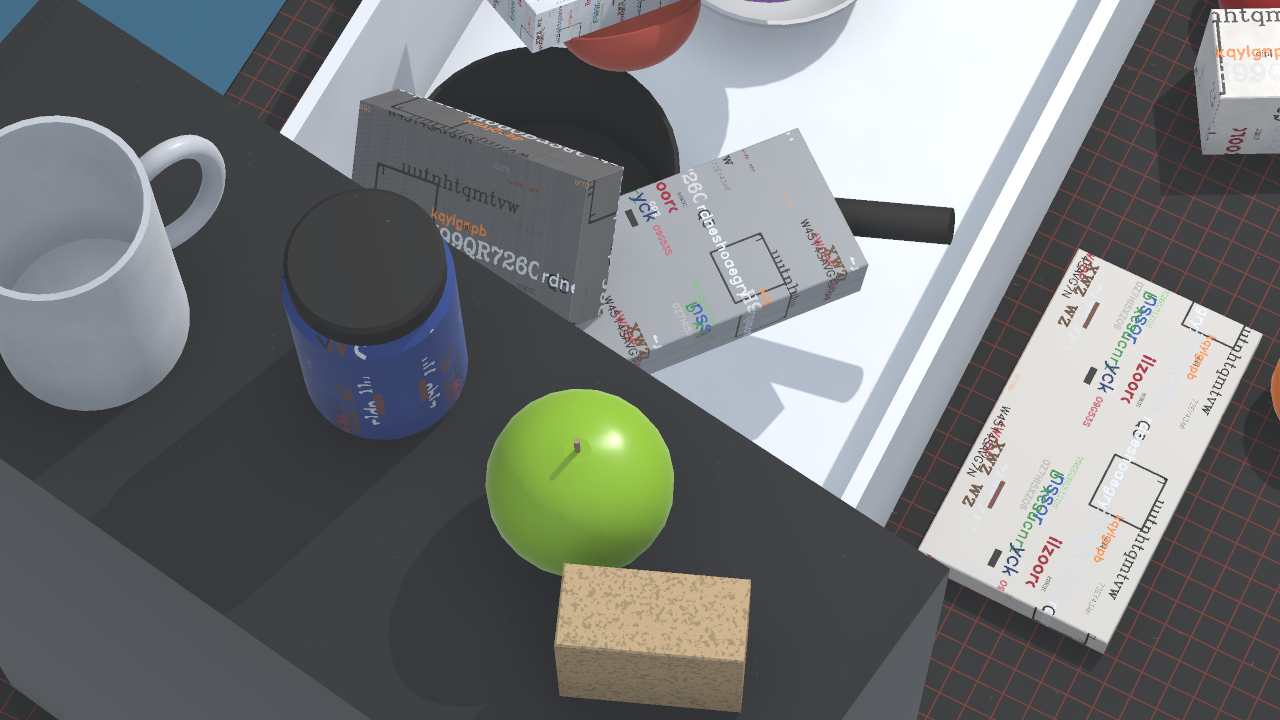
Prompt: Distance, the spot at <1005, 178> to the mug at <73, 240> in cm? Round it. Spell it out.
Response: seventy-nine centimetres

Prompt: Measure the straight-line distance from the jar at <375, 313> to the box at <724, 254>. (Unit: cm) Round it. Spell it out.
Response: sixty-one centimetres

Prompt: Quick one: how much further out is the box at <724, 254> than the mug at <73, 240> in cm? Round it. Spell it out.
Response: forty-five centimetres

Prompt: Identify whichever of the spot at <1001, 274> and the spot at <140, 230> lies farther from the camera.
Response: the spot at <1001, 274>

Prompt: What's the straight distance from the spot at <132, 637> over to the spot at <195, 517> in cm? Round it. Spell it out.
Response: eighteen centimetres

